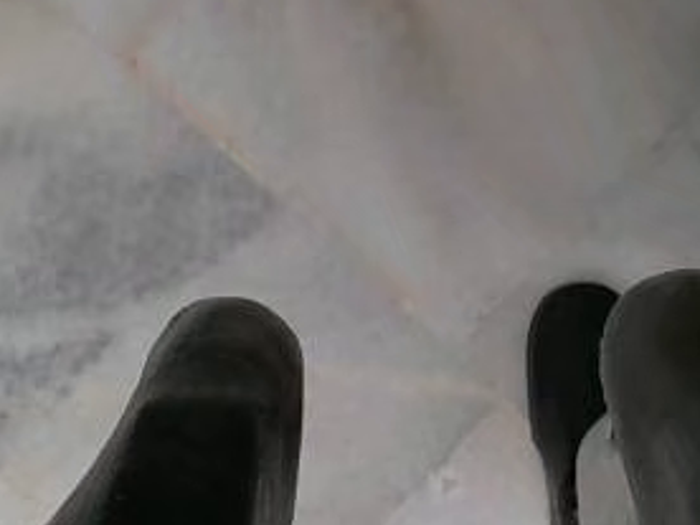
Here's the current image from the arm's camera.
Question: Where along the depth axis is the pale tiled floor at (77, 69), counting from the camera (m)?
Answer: 0.654 meters

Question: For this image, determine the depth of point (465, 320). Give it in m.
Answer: 0.634 meters

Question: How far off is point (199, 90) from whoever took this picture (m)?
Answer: 0.647 meters

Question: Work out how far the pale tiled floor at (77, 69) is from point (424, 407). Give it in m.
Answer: 0.301 meters

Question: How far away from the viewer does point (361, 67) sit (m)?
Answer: 0.638 meters

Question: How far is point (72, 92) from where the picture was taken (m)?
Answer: 0.655 meters

